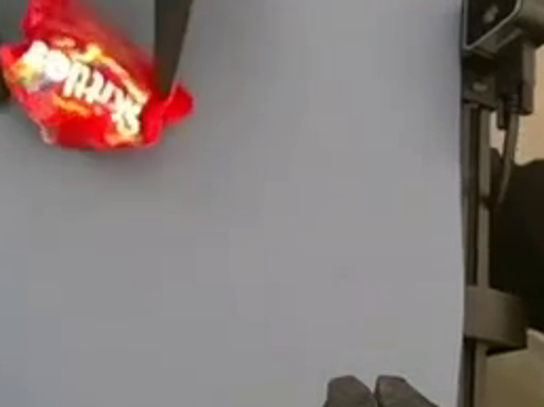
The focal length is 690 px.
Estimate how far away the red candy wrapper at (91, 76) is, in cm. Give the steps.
Real size: about 5.5 cm
Edges: (42, 138), (123, 38)
Size in the image = sqrt((123 - 42)^2 + (138 - 38)^2) = 129 px
Distance from the camera = focal length * real size / size in the image = 690 * 5.5 / 129 = 29.4 cm
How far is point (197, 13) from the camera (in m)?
0.32
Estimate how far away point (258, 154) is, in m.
0.32
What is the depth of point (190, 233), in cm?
29.7
